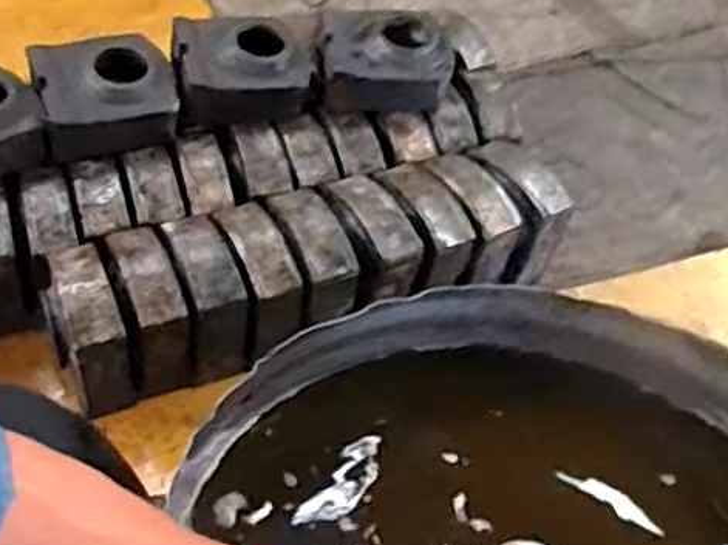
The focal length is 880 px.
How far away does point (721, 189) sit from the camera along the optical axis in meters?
1.679

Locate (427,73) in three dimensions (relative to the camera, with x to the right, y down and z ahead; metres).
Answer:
(0.088, -0.291, 1.322)

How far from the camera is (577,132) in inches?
67.92

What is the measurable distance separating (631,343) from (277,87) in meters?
0.672

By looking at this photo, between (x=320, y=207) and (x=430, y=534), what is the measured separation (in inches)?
22.63

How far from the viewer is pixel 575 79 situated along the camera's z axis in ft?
6.067

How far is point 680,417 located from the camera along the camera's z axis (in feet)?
2.763

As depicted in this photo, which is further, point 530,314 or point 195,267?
point 195,267

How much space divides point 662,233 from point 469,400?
86.3cm

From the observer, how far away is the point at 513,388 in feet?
2.749

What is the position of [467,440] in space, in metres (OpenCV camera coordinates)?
(0.089, 0.149, 0.790)

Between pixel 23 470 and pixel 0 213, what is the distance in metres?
0.792

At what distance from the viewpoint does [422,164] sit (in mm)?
1306

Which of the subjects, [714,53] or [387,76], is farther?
[714,53]

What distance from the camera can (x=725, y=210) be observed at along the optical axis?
64.66 inches

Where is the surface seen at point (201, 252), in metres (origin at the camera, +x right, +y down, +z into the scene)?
(-0.209, -0.026, 1.113)

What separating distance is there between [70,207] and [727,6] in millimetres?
1621

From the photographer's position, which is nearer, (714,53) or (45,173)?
(45,173)

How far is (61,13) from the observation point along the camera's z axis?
5.877ft

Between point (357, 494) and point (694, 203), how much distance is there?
1.112m

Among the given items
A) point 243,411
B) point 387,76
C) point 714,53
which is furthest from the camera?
point 714,53

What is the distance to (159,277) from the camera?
3.559 feet

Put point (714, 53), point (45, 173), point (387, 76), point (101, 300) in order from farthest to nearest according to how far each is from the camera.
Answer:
point (714, 53) → point (387, 76) → point (45, 173) → point (101, 300)
